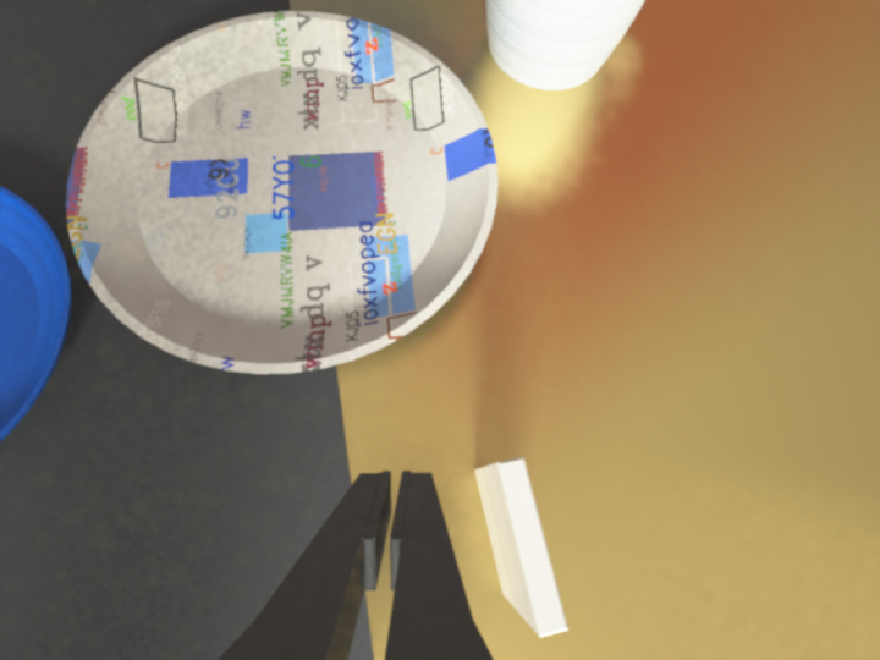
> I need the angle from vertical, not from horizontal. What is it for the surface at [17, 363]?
~90 deg.
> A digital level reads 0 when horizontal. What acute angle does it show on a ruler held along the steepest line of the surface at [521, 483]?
~1 deg.
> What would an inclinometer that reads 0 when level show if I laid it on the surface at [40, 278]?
~22 deg.
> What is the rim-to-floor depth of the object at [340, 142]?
~0.6in.
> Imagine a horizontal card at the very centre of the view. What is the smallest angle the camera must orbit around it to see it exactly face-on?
~18 deg.
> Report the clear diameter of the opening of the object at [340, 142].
~7.9in.
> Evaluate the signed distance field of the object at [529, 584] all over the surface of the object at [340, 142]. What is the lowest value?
~2.6in.
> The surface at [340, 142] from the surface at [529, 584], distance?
~9.0in.
